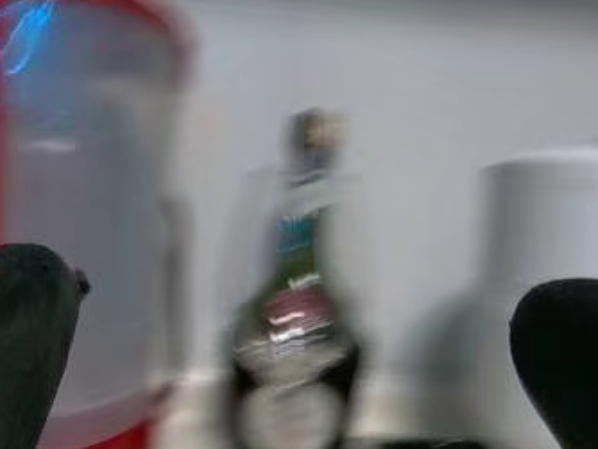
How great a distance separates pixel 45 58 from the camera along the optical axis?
1.097ft

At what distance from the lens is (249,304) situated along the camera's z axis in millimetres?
440

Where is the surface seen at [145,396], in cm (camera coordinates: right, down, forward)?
(-8.4, 9.4, 39.2)

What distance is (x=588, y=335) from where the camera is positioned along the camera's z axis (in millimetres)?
88

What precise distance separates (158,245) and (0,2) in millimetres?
145

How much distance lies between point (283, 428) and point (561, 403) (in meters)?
0.347

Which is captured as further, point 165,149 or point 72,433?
point 165,149

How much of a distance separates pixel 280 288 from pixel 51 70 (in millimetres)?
187

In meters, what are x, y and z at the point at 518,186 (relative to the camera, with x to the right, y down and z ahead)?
(0.117, -0.020, 0.405)

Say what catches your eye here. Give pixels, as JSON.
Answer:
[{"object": "wine glass", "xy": [283, 398]}]

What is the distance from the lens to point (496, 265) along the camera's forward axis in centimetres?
42.0

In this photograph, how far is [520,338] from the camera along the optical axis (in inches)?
4.08

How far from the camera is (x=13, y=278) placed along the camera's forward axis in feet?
0.272

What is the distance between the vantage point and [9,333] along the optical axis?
0.074 m

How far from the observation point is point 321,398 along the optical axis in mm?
442

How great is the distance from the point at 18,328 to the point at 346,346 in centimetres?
35.1
